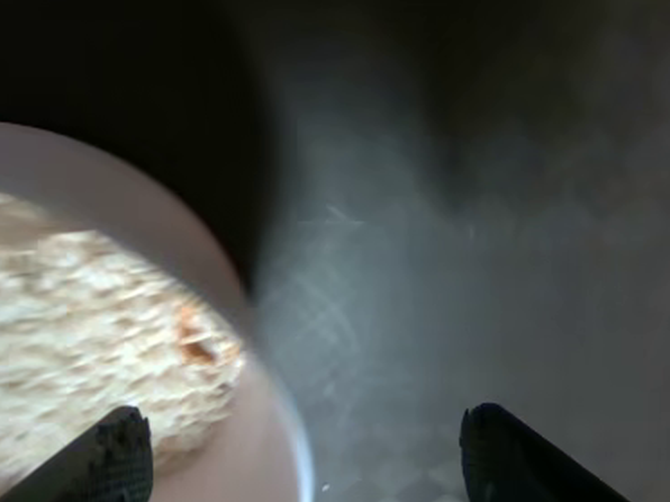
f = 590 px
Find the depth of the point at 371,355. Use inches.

~5.9 in

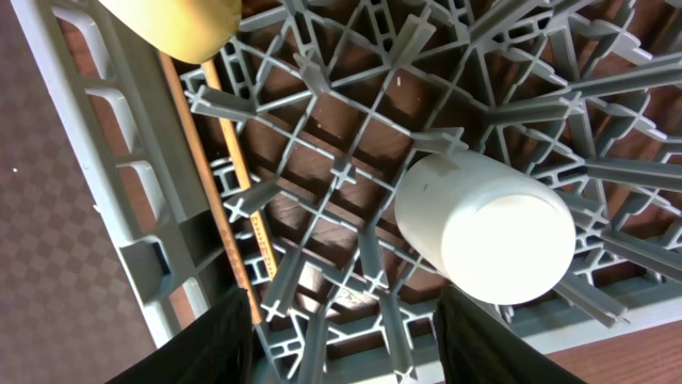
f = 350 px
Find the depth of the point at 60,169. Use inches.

~10.1 in

